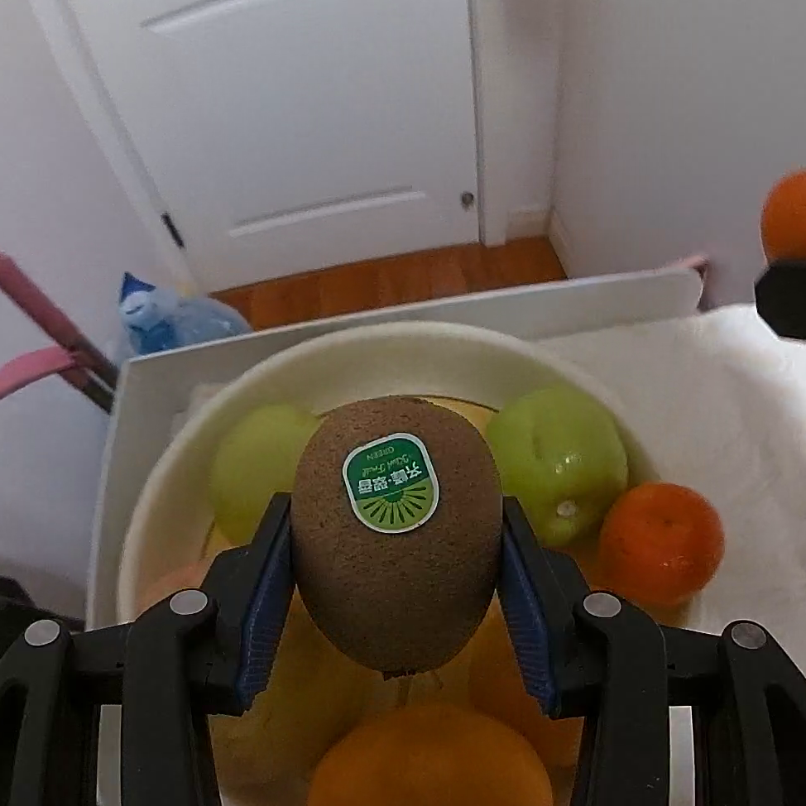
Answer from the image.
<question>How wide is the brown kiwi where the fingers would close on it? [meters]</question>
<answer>0.040 m</answer>
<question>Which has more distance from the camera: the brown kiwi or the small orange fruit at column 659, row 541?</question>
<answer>the small orange fruit</answer>
